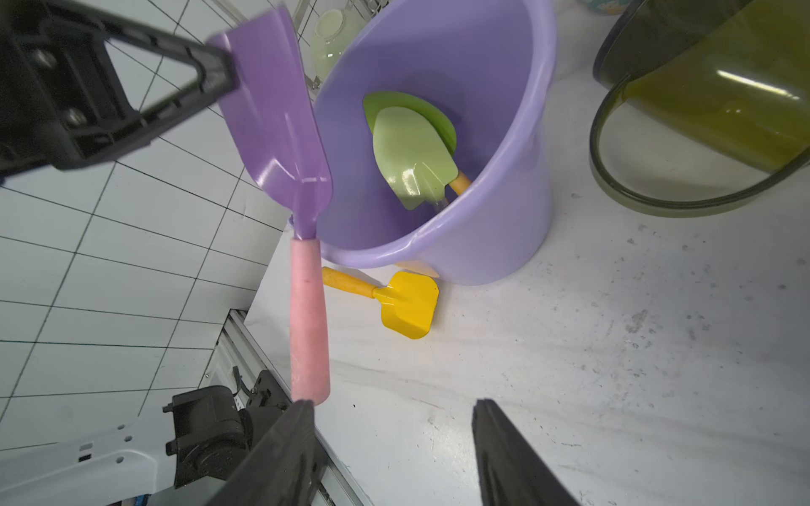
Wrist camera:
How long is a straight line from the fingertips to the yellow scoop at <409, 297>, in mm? 253 mm
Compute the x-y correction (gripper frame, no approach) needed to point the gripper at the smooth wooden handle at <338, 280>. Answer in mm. left: 80 mm, down: 125 mm
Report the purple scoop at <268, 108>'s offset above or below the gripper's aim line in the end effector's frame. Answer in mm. up: 85 mm
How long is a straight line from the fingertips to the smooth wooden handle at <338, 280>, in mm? 319 mm
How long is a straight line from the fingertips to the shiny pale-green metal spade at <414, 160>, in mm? 235 mm
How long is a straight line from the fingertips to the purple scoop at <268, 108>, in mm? 146 mm
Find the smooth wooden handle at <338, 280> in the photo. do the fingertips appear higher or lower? lower
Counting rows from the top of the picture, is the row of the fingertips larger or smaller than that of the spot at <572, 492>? smaller
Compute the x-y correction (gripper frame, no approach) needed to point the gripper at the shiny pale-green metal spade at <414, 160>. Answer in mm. right: 19 mm, up: 38 mm
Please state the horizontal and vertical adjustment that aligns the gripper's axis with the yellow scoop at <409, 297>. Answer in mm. right: 17 mm, down: 113 mm
